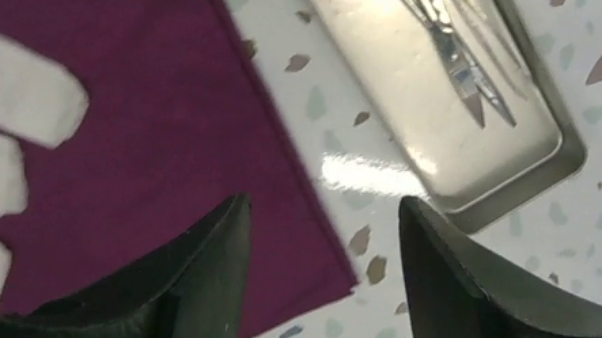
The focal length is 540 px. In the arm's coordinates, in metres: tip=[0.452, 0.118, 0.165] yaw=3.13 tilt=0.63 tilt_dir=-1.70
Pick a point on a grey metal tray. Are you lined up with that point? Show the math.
Grey metal tray: at (479, 170)
Spot straight below the gripper: (302, 106)
Error right in the image ≈ 0.105 m
Error up in the image ≈ -0.040 m
Image right, in the arm's axes = (cos(yaw), sin(yaw)) = (cos(3.13), sin(3.13)) = (-1.000, 0.012)
Image up, in the arm's axes = (-sin(yaw), cos(yaw)) = (-0.012, -1.000)
Move = error right × image right + error up × image up = 0.105 × (-1.000, 0.012) + (-0.040) × (-0.012, -1.000) = (-0.105, 0.041) m
Goal = tip + move = (0.452, 0.118) + (-0.105, 0.041) = (0.347, 0.159) m
Distance to move = √((-0.105)² + 0.041²) = 0.113 m
Lined up (within 0.02 m)? 0.113 ≥ 0.02, so no
